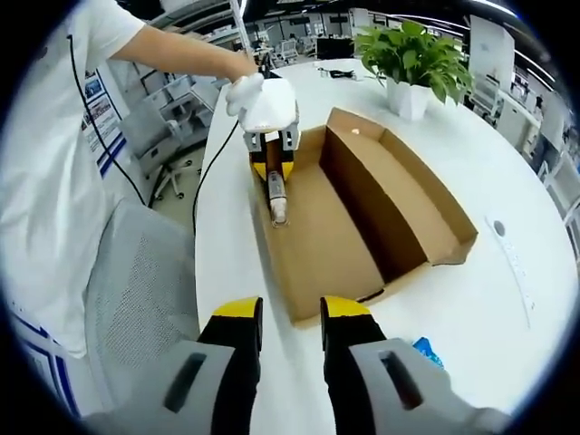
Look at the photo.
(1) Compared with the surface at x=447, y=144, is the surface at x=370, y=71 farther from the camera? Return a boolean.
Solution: true
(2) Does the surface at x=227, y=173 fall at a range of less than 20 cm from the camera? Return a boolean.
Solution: false
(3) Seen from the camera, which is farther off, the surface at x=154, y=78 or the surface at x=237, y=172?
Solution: It's the surface at x=154, y=78.
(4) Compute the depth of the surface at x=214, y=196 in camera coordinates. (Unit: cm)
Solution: About 40.4 cm from the camera.
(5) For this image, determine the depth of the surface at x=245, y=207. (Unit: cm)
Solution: That's 36.6 cm.
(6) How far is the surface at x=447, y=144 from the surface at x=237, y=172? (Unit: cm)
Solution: Close to 58.1 cm.
